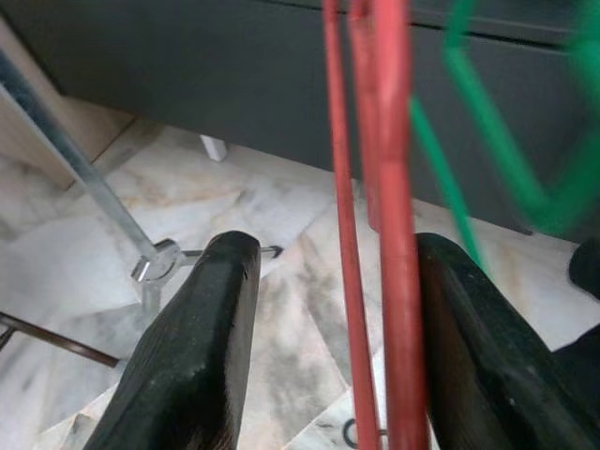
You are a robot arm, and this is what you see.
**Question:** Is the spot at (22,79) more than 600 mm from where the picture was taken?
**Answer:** no

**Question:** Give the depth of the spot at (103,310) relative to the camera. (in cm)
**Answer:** about 86.5 cm

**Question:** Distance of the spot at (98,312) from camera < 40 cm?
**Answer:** no

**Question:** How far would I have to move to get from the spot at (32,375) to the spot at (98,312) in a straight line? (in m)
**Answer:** about 0.173 m

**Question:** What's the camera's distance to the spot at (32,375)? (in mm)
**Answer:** about 807 mm

